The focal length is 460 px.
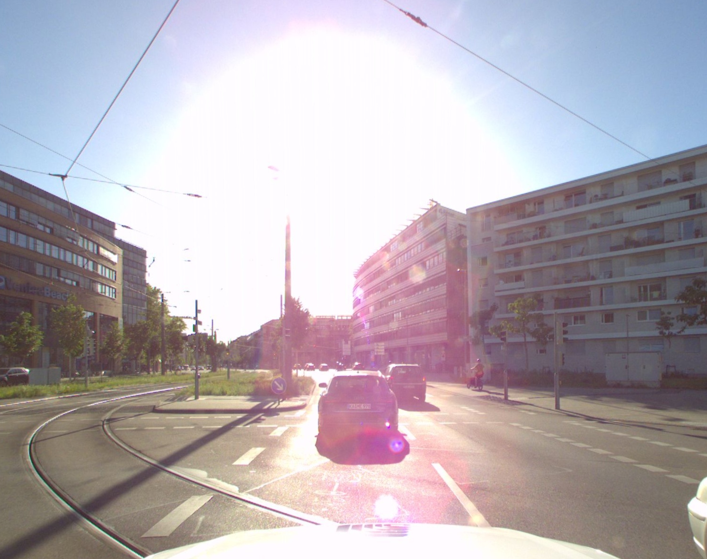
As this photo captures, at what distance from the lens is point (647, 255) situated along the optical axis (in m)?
46.8

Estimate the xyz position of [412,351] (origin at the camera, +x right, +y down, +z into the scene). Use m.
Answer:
(10.29, 12.17, 76.52)

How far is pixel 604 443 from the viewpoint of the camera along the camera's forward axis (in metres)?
8.55

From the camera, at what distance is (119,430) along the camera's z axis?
11.1m

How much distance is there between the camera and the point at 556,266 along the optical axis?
171ft

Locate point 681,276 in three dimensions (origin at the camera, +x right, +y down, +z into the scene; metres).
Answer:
(31.50, -0.23, 43.49)

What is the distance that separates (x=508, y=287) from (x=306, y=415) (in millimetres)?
46013

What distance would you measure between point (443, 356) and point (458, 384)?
98.3 feet

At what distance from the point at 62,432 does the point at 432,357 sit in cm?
6311

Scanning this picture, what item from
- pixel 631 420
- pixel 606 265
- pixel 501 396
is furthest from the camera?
pixel 606 265

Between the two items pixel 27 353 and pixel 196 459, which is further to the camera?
pixel 27 353

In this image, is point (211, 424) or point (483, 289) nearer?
point (211, 424)

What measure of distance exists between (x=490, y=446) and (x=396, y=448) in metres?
1.80

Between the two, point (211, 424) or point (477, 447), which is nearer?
point (477, 447)

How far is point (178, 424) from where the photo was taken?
12.3 meters

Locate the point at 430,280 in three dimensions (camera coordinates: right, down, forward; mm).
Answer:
(11832, 427, 69643)

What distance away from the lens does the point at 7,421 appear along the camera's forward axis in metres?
13.9

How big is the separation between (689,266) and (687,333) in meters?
6.27

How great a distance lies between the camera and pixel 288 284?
85.3 ft

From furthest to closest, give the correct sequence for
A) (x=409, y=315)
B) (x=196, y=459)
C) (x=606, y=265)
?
(x=409, y=315) → (x=606, y=265) → (x=196, y=459)

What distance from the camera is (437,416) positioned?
1433 cm

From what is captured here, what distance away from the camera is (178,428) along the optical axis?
1120cm

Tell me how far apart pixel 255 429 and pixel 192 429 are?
5.24 ft
